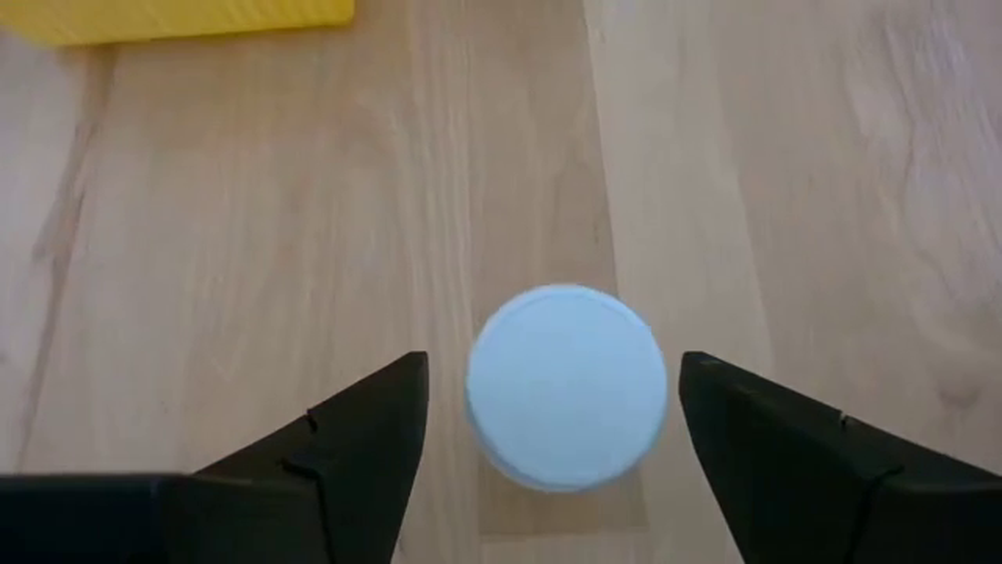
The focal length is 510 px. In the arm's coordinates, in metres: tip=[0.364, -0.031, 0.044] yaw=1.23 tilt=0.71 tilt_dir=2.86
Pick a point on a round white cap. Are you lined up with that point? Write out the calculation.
Round white cap: at (569, 375)
Where the gripper would land if lowered straight down: (552, 370)
Offset right in the image ≈ 0.002 m
Offset up in the image ≈ -0.003 m
Image right, in the arm's axes = (cos(yaw), sin(yaw)) = (cos(1.23), sin(1.23)) = (0.334, 0.942)
Image up, in the arm's axes = (-sin(yaw), cos(yaw)) = (-0.942, 0.334)
Move = offset right · image right + offset up · image up = 0.002 · (0.334, 0.942) + (-0.003) · (-0.942, 0.334) = (0.003, 0.001) m
Target = tip + move = (0.364, -0.031) + (0.003, 0.001) = (0.367, -0.030) m
Distance to move = √(0.003² + 0.001²) = 0.003 m
Lined up (within 0.02 m)? 0.003 < 0.02, so yes
